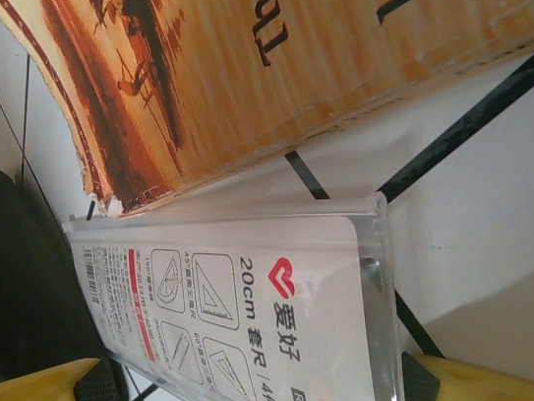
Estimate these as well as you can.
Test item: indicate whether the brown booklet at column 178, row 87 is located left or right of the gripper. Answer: left
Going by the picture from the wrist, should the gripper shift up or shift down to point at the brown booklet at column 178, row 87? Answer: up
